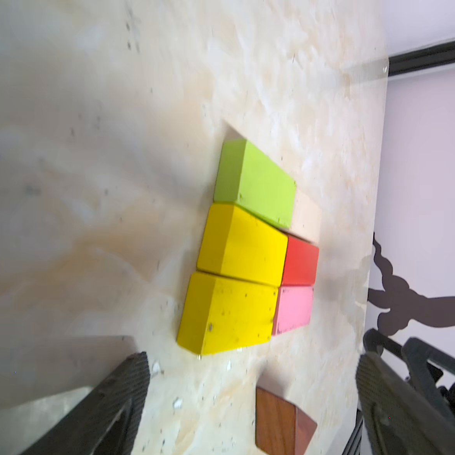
**is the pink block at (296, 297) left of the jaws
Write 1 for yes and 0 for no.**
0

**Estimate the distance between the fingertips and the green block at (254, 184). In inches, please. A rough figure will do. Leave out the unit.**
3

**How far must you still advance to be level with the red block at (301, 260) in inches? A rough figure will do. Leave out the unit.**
3

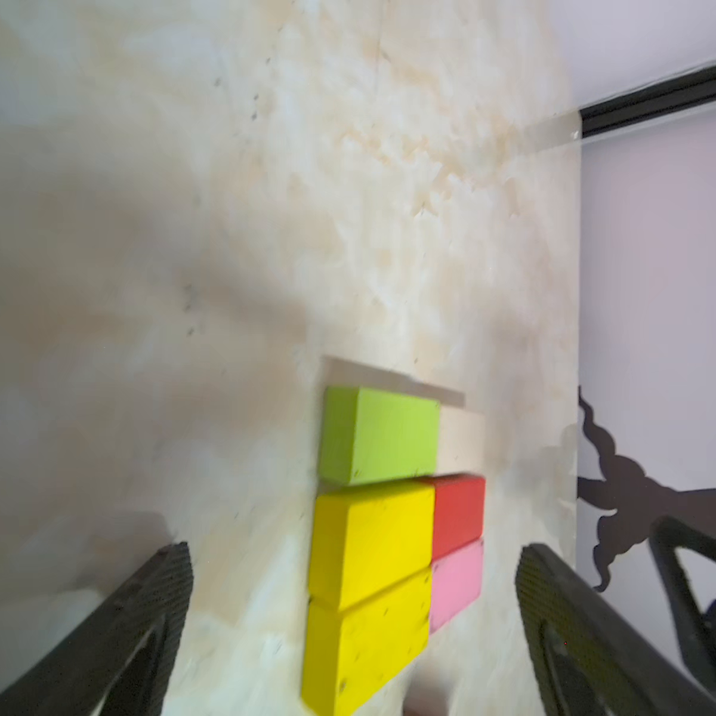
**is the pink block at (457, 573) left of the jaws
Write 1 for yes and 0 for no.**
0

**Estimate the distance between the fingertips and the green block at (381, 428). In inches, please. A rough figure will do. Leave out the unit.**
2

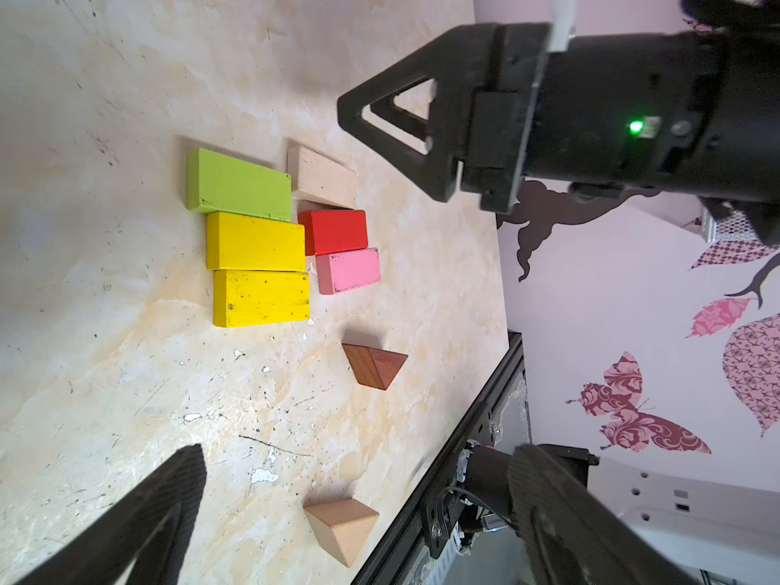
**is the red block at (335, 230) left of the jaws
Write 1 for yes and 0 for no.**
1

**Estimate the distance between the fingertips and the short yellow block at (247, 242). In inches, please. A rough figure will do. Leave out the unit.**
5

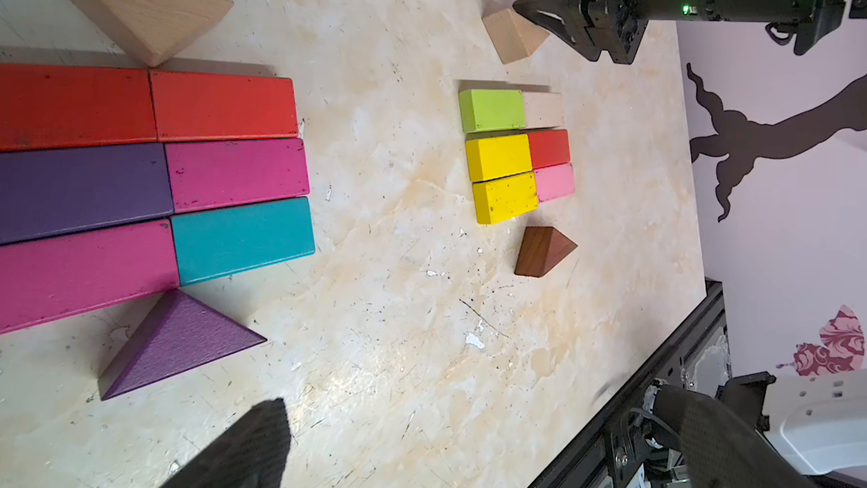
**is the tan triangle at (155, 17) left of the jaws
Write 1 for yes and 0 for no.**
1

**Estimate the distance between the fingertips and the purple triangle at (184, 335). In inches, please. A rough figure will do. Leave out the unit.**
6

